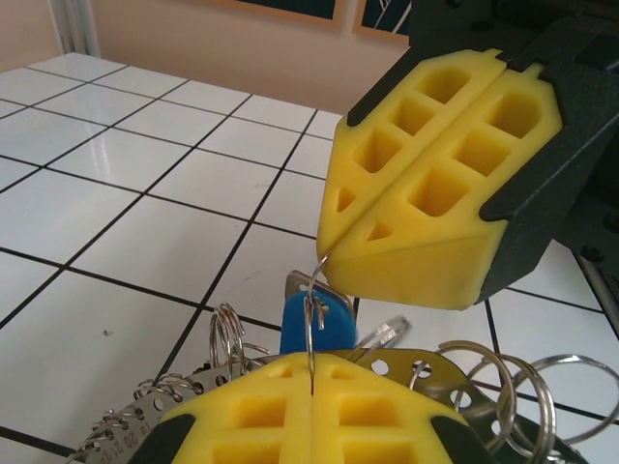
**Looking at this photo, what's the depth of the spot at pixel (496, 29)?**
It's about 10.0 cm away.

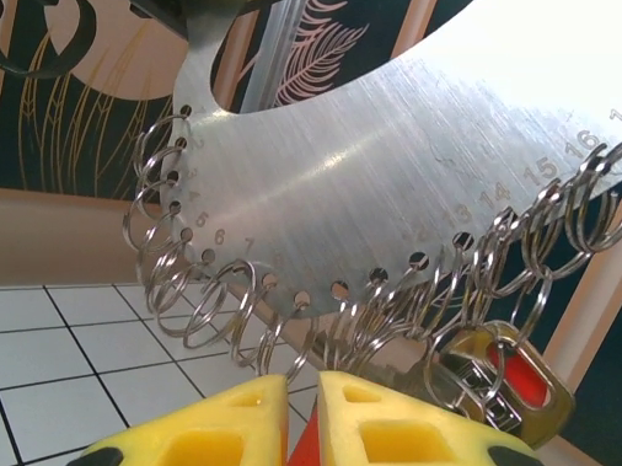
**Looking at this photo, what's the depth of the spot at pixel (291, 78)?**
It's about 84.4 cm away.

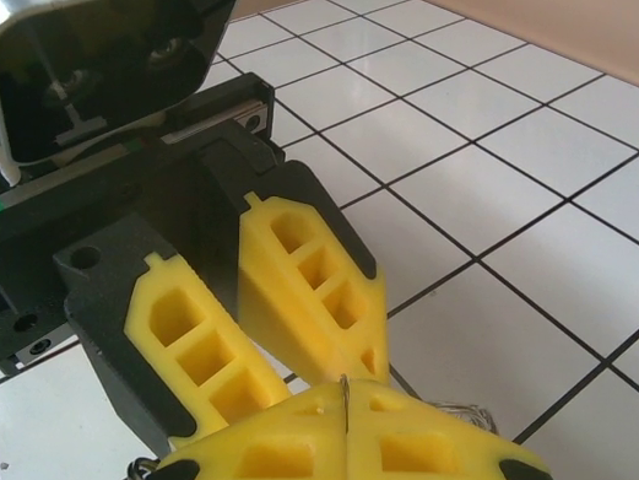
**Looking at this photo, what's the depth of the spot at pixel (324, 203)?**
It's about 13.5 cm away.

